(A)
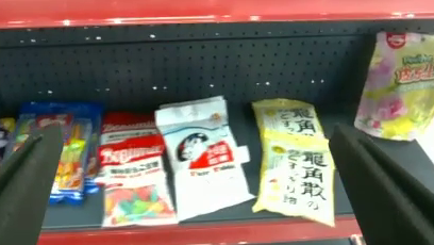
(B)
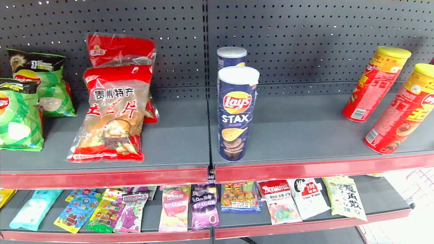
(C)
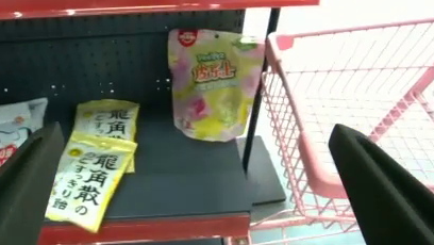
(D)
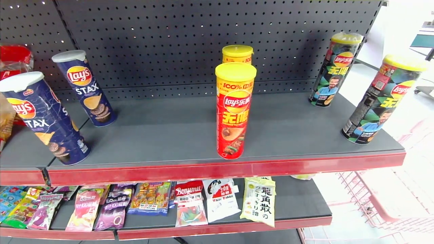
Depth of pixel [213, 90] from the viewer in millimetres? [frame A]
766 mm.
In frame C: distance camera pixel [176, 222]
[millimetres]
587 mm.
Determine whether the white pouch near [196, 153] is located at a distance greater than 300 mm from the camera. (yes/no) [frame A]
Yes.
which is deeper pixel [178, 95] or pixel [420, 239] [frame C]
Pixel [178, 95].
